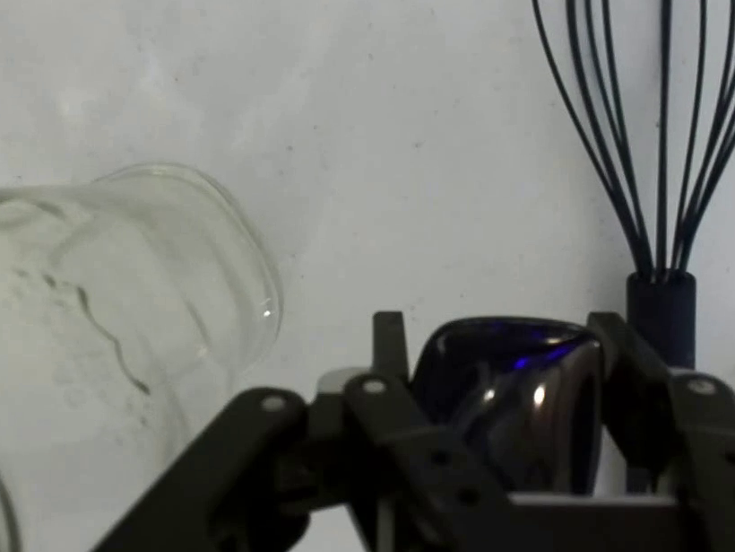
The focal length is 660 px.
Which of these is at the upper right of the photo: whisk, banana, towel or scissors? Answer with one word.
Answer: Whisk
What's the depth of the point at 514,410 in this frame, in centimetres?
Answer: 14.9 cm
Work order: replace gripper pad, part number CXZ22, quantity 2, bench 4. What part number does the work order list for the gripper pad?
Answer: Part number CXZ22
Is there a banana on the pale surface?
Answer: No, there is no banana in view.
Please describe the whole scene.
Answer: A black gripper at the bottom of the view is around a shiny, dark object with bright reflections. Behind it is a pale surface with a clear, see-through container on the left and a black utensil with thin wires on the right.
